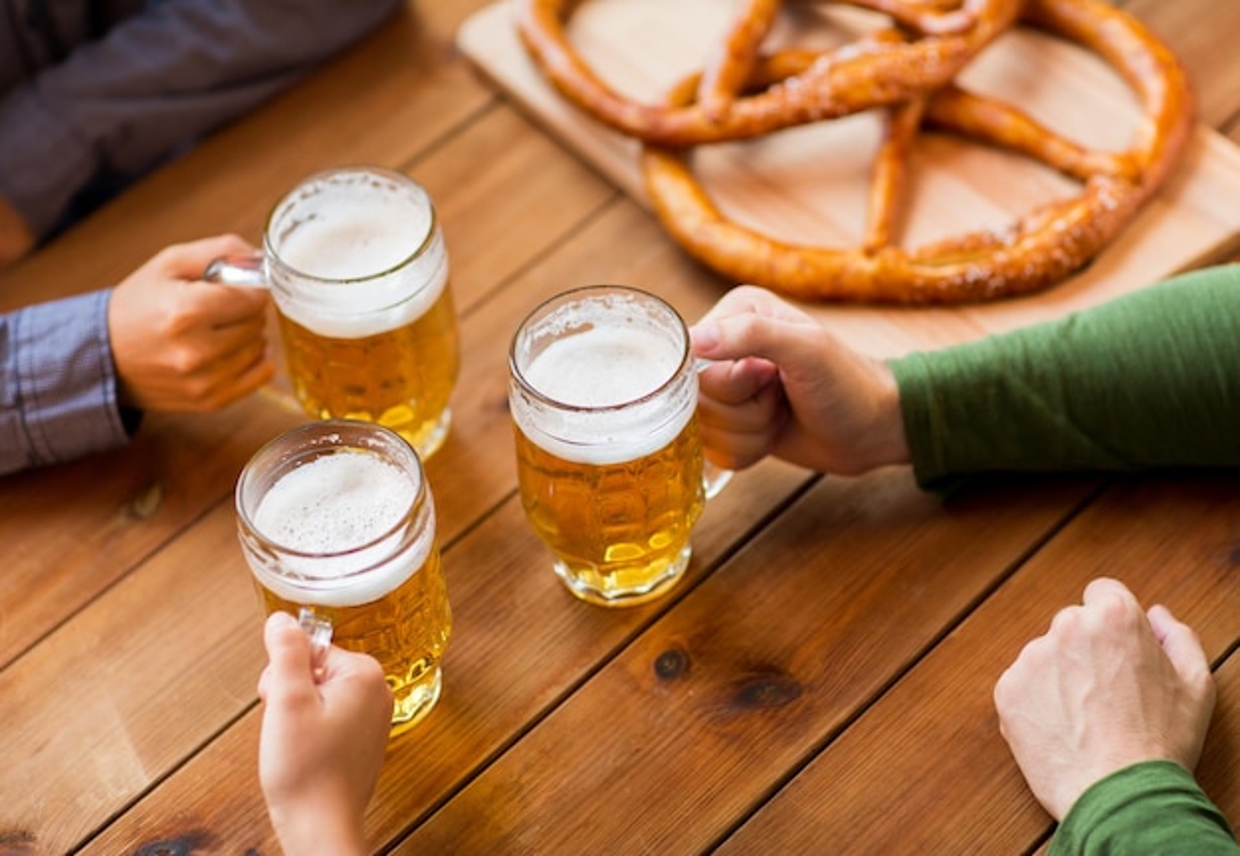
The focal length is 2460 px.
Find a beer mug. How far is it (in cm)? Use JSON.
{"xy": [609, 440], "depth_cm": 108.1}
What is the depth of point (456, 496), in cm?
123.9
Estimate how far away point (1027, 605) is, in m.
1.16
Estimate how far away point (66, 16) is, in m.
1.49
